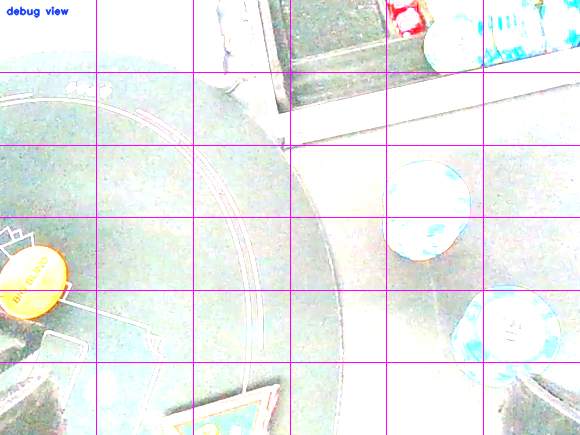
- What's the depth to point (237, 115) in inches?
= 13.1
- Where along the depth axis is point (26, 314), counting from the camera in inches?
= 11.5
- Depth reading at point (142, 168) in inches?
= 12.9
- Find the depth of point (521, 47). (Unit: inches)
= 11.4
